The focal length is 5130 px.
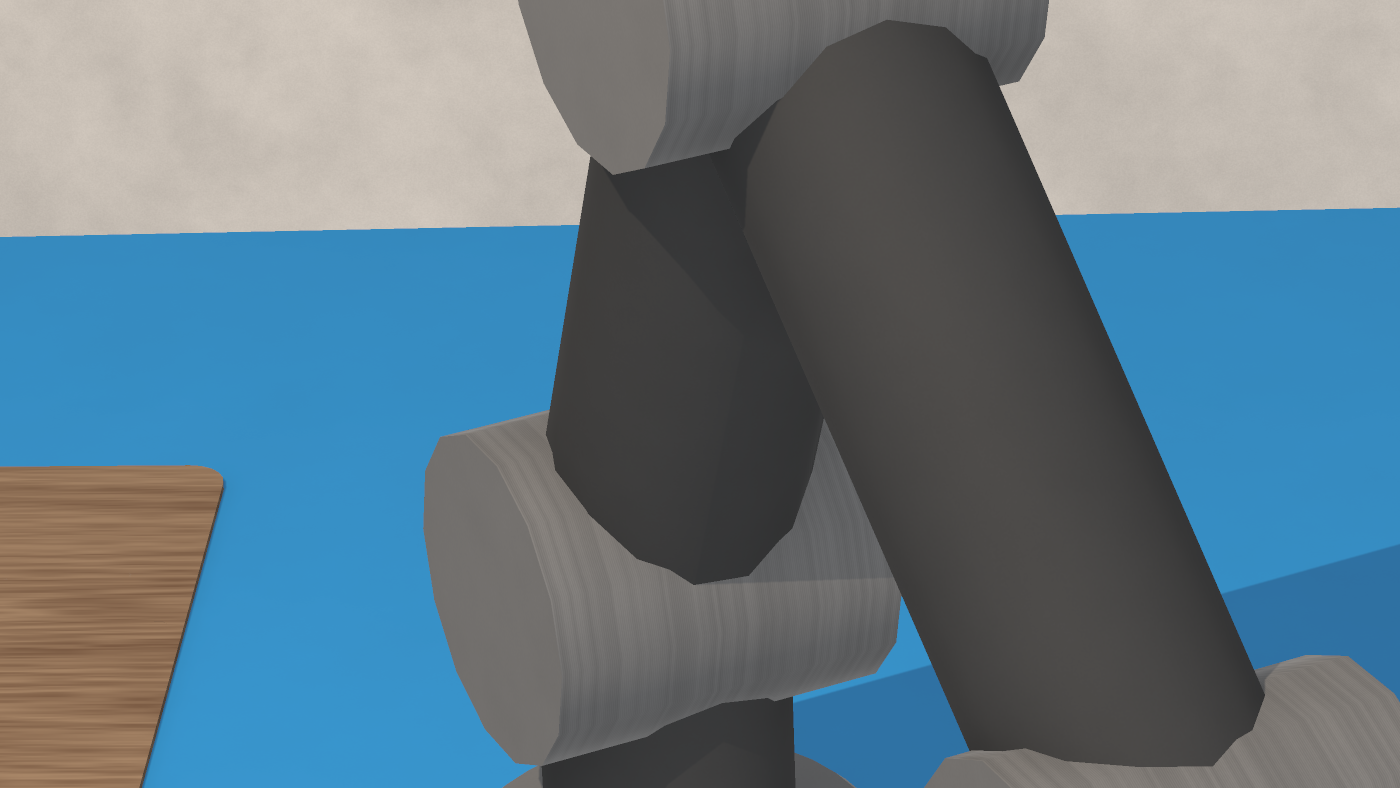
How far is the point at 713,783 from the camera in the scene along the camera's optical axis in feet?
5.35

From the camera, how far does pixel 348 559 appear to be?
1.93 metres

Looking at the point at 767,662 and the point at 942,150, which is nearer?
the point at 942,150

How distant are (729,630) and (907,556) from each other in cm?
17.6

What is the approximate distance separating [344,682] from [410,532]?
0.370 feet

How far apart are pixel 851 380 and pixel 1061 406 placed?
0.06 metres

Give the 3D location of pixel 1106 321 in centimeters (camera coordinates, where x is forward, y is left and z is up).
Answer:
(209.0, -16.6, 3.0)

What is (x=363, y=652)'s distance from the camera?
73.69 inches

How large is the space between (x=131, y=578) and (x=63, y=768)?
0.14 metres

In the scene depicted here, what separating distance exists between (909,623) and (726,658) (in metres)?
0.29

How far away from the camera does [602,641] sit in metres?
1.57

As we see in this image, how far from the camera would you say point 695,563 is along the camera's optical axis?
157.6cm

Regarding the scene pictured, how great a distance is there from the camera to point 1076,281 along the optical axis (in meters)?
1.43

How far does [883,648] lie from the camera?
1630 millimetres

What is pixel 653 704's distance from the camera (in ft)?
5.24

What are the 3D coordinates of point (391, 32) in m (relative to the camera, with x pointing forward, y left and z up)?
(2.263, 0.136, 0.160)

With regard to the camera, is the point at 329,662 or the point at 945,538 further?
the point at 329,662

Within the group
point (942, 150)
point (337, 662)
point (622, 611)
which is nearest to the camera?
point (942, 150)

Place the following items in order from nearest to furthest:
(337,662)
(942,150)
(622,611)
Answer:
(942,150) < (622,611) < (337,662)

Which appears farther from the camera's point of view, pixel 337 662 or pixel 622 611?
pixel 337 662

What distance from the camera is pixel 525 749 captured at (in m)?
1.62

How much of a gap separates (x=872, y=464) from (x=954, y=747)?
393 mm

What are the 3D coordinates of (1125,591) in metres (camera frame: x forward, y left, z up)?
(1.406, -0.117, -0.054)
